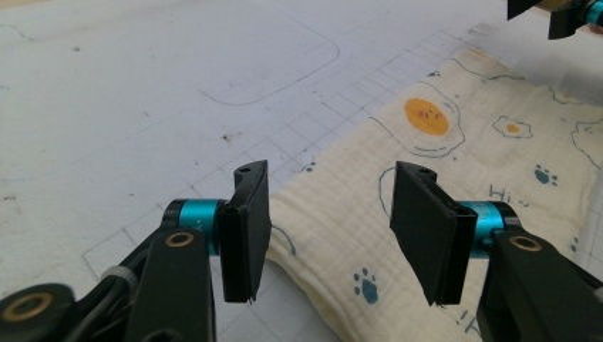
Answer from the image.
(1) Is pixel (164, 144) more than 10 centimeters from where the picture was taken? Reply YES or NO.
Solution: YES
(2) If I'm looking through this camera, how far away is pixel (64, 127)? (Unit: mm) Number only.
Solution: 189
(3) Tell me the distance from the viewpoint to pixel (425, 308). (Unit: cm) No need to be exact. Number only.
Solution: 15
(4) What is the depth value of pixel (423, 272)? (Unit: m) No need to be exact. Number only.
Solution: 0.08
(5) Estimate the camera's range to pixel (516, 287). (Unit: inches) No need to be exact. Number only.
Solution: 2
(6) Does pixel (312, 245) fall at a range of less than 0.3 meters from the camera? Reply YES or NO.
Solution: YES
